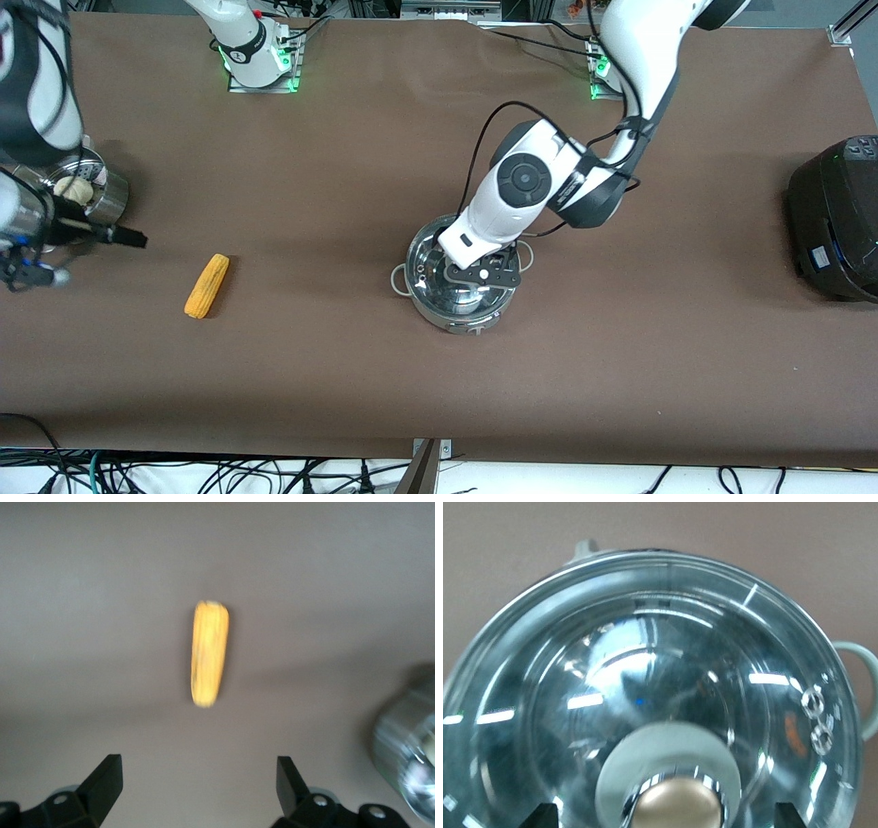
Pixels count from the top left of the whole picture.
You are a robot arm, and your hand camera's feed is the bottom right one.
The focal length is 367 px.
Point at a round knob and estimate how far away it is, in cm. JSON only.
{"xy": [674, 821], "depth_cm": 15.5}
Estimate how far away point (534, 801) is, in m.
0.225
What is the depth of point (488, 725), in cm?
20.4
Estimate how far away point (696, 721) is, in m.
0.232
